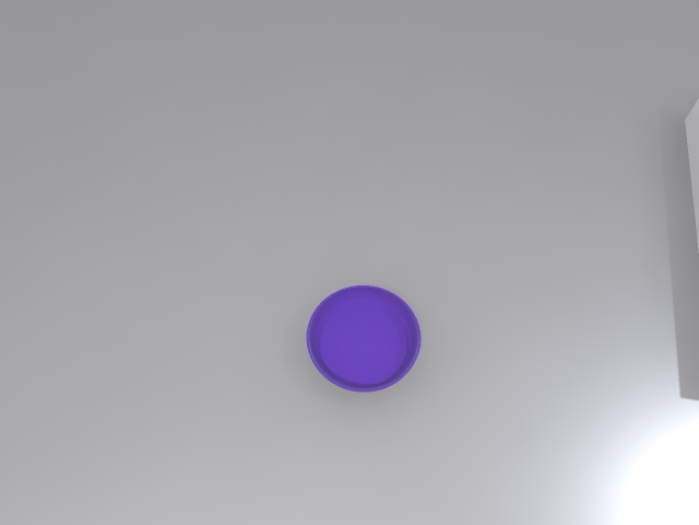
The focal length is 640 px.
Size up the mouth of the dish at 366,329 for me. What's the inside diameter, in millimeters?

58mm

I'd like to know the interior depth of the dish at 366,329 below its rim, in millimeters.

11mm

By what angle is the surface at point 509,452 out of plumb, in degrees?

90 degrees

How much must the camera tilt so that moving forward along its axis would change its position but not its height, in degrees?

60 degrees

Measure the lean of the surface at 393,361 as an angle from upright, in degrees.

90 degrees

